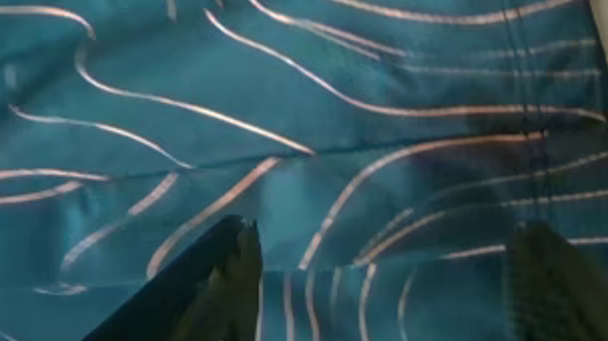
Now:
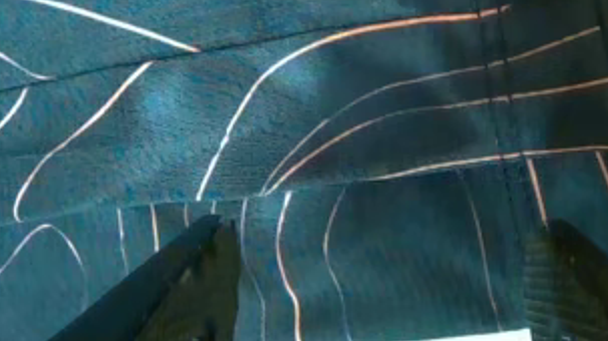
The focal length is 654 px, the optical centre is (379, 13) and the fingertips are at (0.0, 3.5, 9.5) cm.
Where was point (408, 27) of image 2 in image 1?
[475, 143]
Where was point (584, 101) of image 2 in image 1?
[605, 204]
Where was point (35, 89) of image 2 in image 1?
[180, 175]
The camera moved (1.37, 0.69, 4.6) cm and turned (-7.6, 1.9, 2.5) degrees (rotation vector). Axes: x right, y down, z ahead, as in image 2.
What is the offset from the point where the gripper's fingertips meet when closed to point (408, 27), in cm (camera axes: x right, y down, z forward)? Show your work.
Match in image 1: (475, 143)
Lens distortion: small
Corrected for the turn = (475, 143) rotated by (7.6, -1.9, -2.5) degrees = (455, 51)
Shift in x = 455 - 408 = 47 px
Pixels from centre = 455 - 379 = 76 px
Depth = (focal length · move right - pixels from centre · move ahead) / shift = (654 · 1.37 - 76 · 4.6) / 47 = (895.98 - 349.6) / 47 = 546.38 / 47 = 11.6 cm
Right of the camera = (x - centre x) · depth / focal length = (408 - 379) · 11.6 / 654 = 0.5 cm
Down from the camera = (y - centre y) · depth / focal length = (27 - 13) · 11.6 / 654 = 0.2 cm
From the fingertips = (right, down, depth) - fingertips = (0.5, 0.2, 11.6) - (0.0, 3.5, 9.5) = (0.5, -3.3, 2.1) cm
Between the fingers? no
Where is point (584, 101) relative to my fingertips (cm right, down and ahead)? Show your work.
Match in image 1: (605, 204)
Lens distortion: small
Corrected for the turn = (605, 204) rotated by (7.6, -1.9, -2.5) degrees = (581, 102)
Shift in x = 581 - 584 = -3 px, too small to triangulate
Depth ≈ 12.1 cm
Right of the camera = (x - centre x) · depth / focal length = (584 - 379) · 12.1 / 654 = 3.8 cm
Down from the camera = (y - centre y) · depth / focal length = (101 - 13) · 12.1 / 654 = 1.6 cm
From the fingertips = (right, down, depth) - fingertips = (3.8, 1.6, 12.1) - (0.0, 3.5, 9.5) = (3.8, -1.9, 2.6) cm
Between the fingers? no
